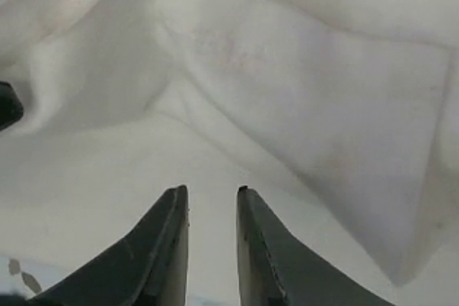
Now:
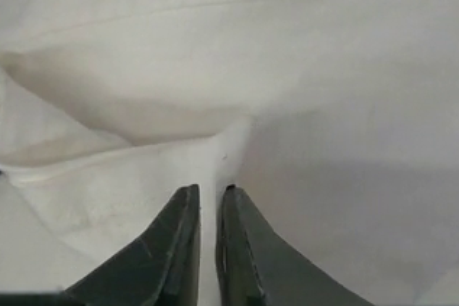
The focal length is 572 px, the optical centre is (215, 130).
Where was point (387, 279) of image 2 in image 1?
[393, 215]
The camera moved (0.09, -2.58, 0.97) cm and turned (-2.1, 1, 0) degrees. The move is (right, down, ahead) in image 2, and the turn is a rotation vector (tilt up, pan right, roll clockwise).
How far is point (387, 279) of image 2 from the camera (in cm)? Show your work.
Same point in image 1: (393, 215)
Lens distortion: small
Corrected for the turn = (393, 215) rotated by (2.1, -1, 0) degrees = (381, 193)
Shift in y = 193 - 279 = -86 px
Pixels from centre = 193 - 130 = 63 px
Depth = (focal length * move down - pixels from centre * move ahead) / shift = (572 * (-2.58) - 63 * 0.97) / (-86) = (-1475.76 - 61.11) / (-86) = -1536.87 / (-86) = 17.9 cm
